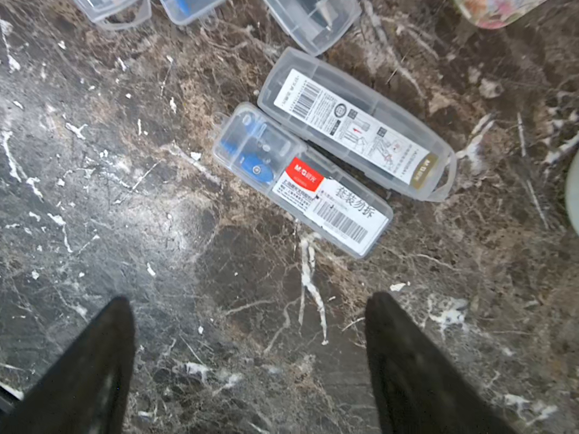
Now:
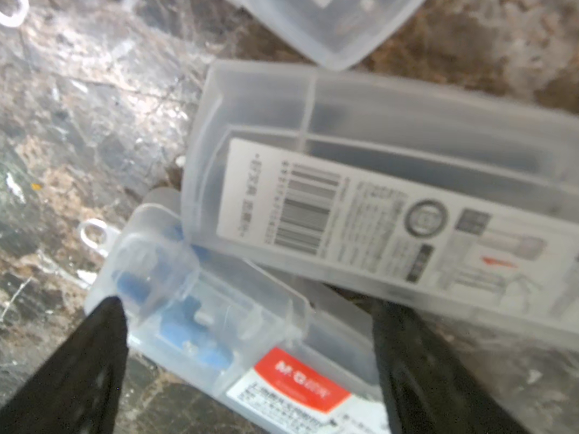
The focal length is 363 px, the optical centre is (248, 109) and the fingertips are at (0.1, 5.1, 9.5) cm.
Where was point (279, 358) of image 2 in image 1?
[296, 162]
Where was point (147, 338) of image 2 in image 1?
[239, 165]
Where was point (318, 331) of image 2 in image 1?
[310, 150]
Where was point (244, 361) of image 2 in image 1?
[281, 168]
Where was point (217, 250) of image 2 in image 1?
[272, 114]
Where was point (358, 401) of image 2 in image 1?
[327, 181]
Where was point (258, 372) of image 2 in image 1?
[287, 173]
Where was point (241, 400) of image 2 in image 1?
[278, 192]
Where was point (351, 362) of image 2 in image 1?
[324, 162]
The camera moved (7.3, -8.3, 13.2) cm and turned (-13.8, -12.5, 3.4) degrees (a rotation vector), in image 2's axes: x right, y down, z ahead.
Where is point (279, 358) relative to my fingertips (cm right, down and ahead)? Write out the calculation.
Same point in image 1: (296, 162)
Lens distortion: small
Corrected for the turn = (296, 162) rotated by (13.8, 12.5, -3.4) degrees = (381, 69)
Disparity in y = 69 - 358 = -289 px
Pixels from centre = 69 - 109 = -40 px
Depth = (focal length × move down - pixels from centre × move ahead) / disparity = (363 × (-8.3) - (-40) × 13.2) / (-289) = (-3012.9 - (-528)) / (-289) = -2484.9 / (-289) = 8.6 cm
Right of the camera ≈ 0.7 cm
Down from the camera ≈ 5.5 cm
From the fingertips = (right, down, depth) - fingertips = (0.7, 5.5, 8.6) - (0.1, 5.1, 9.5) = (0.6, 0.4, -0.9) cm
Is that point where the fingertips would close? yes
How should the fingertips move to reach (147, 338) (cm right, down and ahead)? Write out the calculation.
Same point in image 1: (239, 165)
Lens distortion: small
Corrected for the turn = (239, 165) rotated by (13.8, 12.5, -3.4) degrees = (320, 75)
Disparity in y = 75 - 338 = -263 px
Pixels from centre = 75 - 109 = -34 px
Depth = (focal length × move down - pixels from centre × move ahead) / disparity = (363 × (-8.3) - (-34) × 13.2) / (-263) = (-3012.9 - (-448.8)) / (-263) = -2564.1 / (-263) = 9.7 cm
Right of the camera ≈ -2.7 cm
Down from the camera ≈ 5.8 cm
From the fingertips = (right, down, depth) - fingertips = (-2.7, 5.8, 9.7) - (0.1, 5.1, 9.5) = (-2.8, 0.7, 0.2) cm
Is that point where the fingertips would close? maybe
